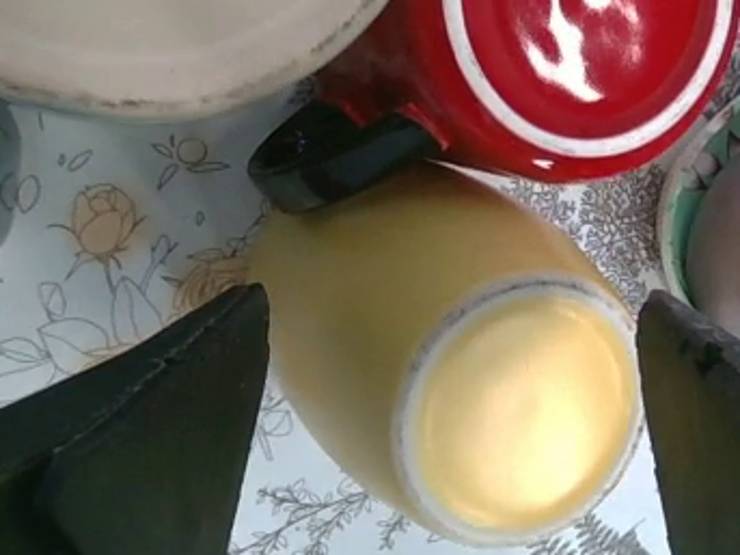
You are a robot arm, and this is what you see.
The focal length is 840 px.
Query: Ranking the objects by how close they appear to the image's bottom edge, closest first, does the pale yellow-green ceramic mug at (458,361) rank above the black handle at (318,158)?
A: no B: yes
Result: B: yes
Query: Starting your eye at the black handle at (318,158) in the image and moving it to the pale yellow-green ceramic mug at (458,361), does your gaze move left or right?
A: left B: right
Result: B: right
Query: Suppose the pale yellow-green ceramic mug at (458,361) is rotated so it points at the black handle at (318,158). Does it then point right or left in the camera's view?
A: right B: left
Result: B: left
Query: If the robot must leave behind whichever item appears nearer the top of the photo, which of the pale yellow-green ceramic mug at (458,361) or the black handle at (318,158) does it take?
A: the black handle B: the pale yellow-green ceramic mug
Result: B: the pale yellow-green ceramic mug
